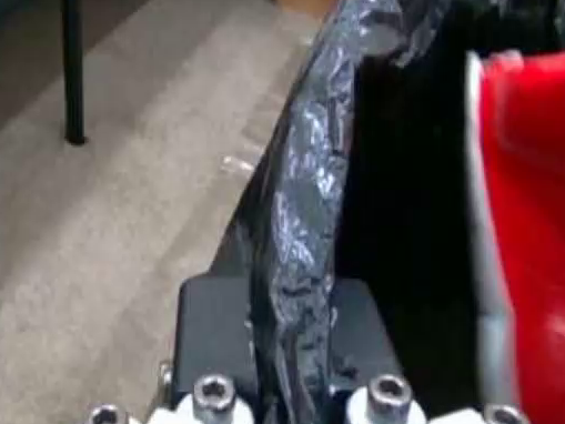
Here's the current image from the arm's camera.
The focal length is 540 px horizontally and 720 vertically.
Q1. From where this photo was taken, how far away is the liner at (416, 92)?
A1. approx. 16.3cm

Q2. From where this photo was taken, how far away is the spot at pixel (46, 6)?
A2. approx. 99.7cm

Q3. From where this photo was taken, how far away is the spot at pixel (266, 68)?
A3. approx. 101.2cm

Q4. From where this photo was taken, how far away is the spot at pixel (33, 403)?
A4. approx. 45.5cm

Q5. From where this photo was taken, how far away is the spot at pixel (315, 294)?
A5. approx. 10.4cm

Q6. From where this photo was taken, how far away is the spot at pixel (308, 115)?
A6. approx. 12.3cm

